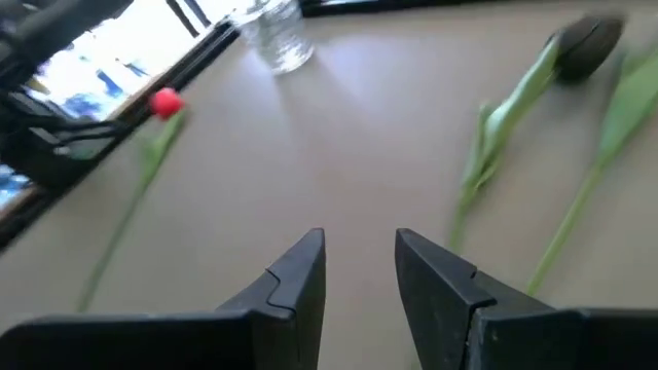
1. Does the TCP fall short of the flower stem at (592, 178) after 5.4 cm along its heading? (yes/no)
yes
2. How far across, left or right, is the flower stem at (592, 178) from the jaws? Measure in cm.
right by 12.4
